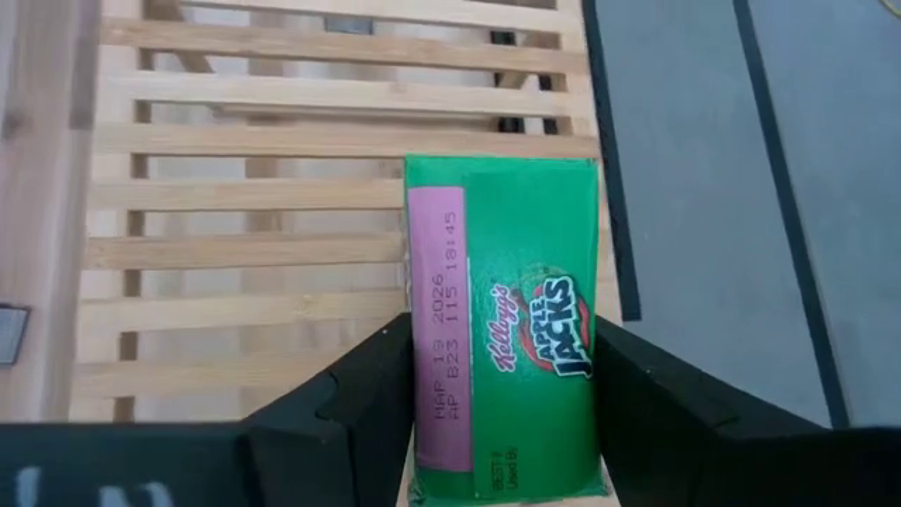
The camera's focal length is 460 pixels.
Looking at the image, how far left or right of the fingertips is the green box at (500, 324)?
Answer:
left: 0.2 centimeters
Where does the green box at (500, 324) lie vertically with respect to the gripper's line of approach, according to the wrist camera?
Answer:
up: 1.2 centimeters
